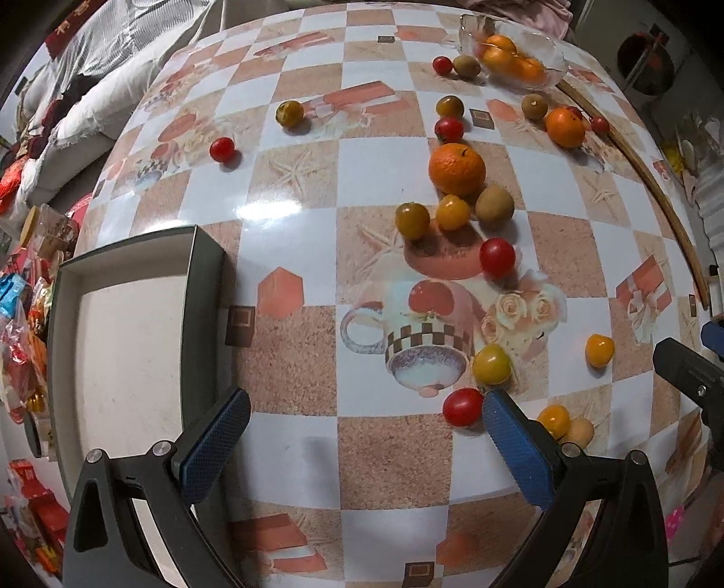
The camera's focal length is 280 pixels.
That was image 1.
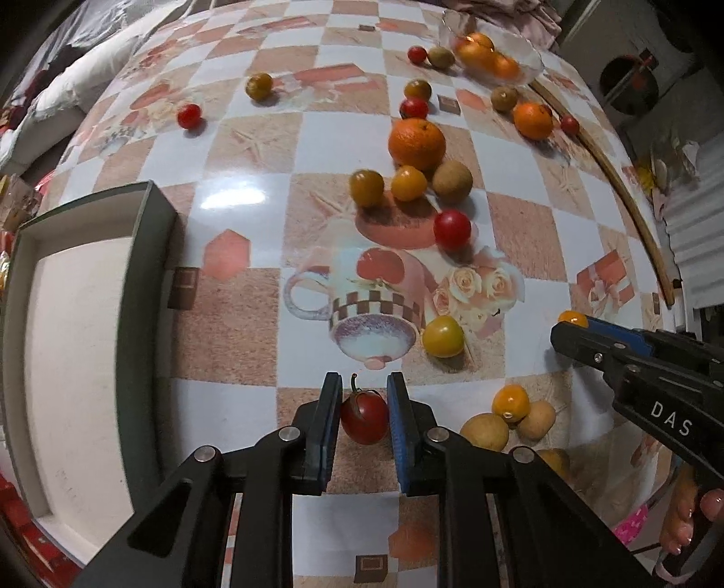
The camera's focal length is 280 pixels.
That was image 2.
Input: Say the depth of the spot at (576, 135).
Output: About 21.0 cm.
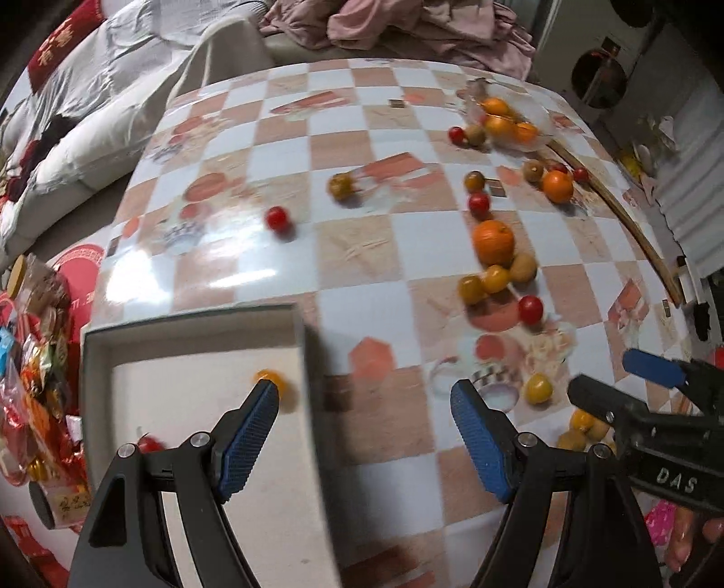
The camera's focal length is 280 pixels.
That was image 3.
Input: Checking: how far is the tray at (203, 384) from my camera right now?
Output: About 17.6 cm.
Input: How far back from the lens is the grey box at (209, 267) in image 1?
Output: About 15.0 cm.
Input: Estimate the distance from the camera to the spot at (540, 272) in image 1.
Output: About 15.7 cm.
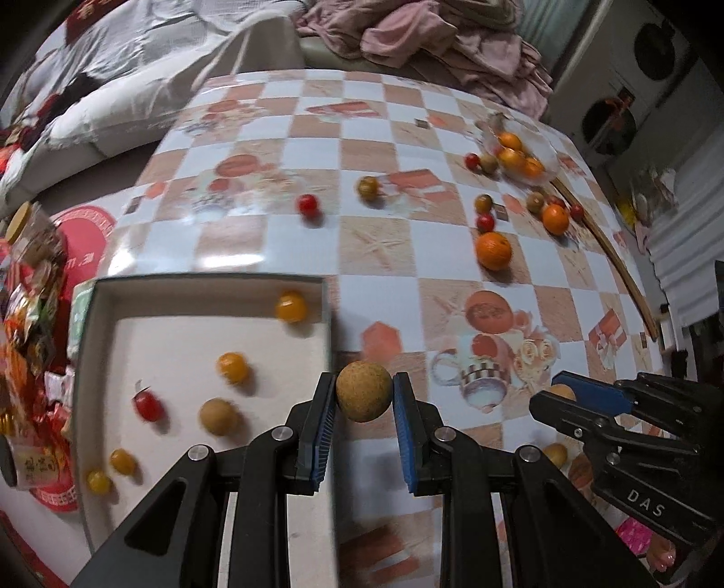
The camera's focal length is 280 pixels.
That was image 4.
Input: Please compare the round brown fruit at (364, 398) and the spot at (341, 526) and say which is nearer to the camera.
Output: The round brown fruit at (364, 398).
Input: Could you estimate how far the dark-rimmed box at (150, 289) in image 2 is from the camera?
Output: About 12.3 cm.
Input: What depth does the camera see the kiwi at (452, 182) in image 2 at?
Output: About 14.7 cm.
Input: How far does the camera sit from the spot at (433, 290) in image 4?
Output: About 23.4 cm.
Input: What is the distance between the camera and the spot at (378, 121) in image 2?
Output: About 17.4 cm.
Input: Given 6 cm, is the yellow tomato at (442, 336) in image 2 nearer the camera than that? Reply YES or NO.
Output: NO.
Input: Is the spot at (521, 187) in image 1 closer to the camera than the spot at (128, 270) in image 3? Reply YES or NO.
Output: YES.
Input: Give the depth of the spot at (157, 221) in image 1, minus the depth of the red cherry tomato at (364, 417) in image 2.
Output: 7.3 cm.
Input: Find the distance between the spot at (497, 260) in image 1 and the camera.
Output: About 14.3 cm.
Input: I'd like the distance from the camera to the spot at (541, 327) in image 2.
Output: About 16.0 cm.
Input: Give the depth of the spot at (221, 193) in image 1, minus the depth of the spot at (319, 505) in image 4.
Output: 2.6 cm.
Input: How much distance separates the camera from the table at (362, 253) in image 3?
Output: About 21.7 cm.
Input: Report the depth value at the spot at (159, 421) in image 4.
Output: About 15.5 cm.
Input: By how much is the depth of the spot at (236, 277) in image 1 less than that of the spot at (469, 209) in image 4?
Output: 11.1 cm.
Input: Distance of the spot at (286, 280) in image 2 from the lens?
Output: About 14.7 cm.
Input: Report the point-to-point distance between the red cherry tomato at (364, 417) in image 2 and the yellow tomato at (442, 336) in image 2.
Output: About 5.5 cm.
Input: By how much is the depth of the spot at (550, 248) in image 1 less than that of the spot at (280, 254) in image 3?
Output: 5.6 cm.
